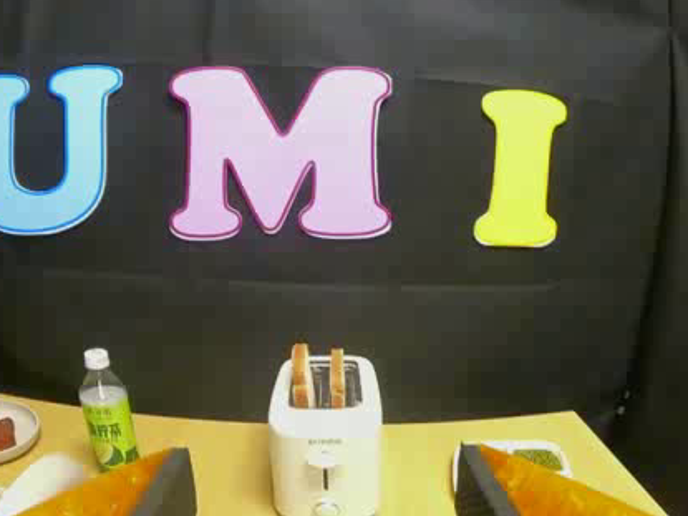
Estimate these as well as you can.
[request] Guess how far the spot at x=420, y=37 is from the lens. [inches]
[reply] 31.8 inches.
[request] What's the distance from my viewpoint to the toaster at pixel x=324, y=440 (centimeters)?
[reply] 51.2 centimeters.
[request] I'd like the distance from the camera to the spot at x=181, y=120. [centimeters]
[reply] 78.2 centimeters.
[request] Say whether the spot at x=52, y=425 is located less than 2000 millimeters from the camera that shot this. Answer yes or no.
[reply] Yes.
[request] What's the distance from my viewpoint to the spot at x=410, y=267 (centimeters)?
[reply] 86.0 centimeters.
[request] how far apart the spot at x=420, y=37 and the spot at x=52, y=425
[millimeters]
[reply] 929 millimeters.
